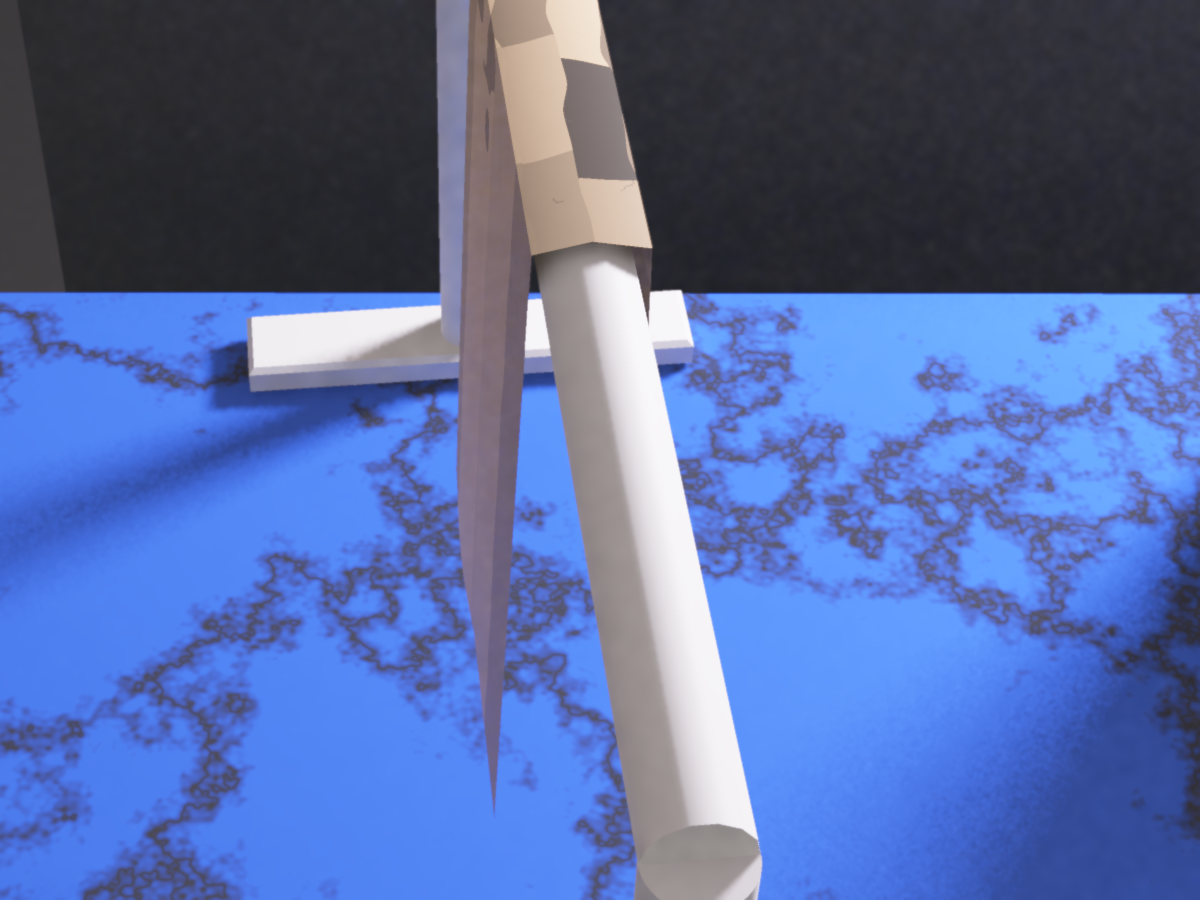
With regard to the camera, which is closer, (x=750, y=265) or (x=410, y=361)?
(x=410, y=361)

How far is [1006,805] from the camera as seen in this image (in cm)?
74.6

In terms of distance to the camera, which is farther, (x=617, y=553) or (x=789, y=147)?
(x=789, y=147)

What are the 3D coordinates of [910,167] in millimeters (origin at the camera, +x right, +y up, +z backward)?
(140, 127, -1079)

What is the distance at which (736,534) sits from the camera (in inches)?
32.28

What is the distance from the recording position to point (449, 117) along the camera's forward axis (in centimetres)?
78.8

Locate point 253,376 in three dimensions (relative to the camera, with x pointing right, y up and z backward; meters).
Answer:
(-0.123, 0.026, -0.851)

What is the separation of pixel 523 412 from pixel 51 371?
0.171 meters

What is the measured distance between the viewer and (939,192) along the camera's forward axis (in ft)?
3.578

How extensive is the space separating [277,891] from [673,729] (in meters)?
0.338

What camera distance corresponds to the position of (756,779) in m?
0.749

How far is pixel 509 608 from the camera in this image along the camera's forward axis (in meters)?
0.793

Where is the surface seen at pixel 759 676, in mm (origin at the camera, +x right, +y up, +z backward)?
(52, -74, -777)

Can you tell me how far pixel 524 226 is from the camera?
0.497 metres

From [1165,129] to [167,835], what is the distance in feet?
1.891

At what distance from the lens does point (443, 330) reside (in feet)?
2.831

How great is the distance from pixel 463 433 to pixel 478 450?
0.042 m

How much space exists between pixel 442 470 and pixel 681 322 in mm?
108

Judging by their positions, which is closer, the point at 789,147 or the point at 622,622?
the point at 622,622

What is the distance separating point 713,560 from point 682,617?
1.275 ft

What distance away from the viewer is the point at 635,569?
431 mm

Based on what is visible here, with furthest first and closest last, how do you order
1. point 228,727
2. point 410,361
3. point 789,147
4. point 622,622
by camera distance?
point 789,147
point 410,361
point 228,727
point 622,622

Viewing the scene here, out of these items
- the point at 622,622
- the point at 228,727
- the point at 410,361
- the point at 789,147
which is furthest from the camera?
the point at 789,147
